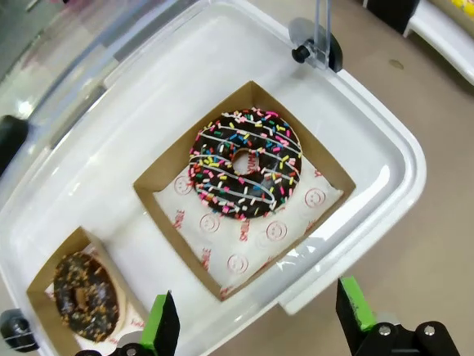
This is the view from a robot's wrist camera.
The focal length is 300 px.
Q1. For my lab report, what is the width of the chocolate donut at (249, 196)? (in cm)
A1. Around 8.9 centimetres.

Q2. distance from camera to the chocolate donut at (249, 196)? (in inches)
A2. Around 8.7 inches.

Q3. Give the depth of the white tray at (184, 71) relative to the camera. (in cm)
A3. Around 29.0 centimetres.

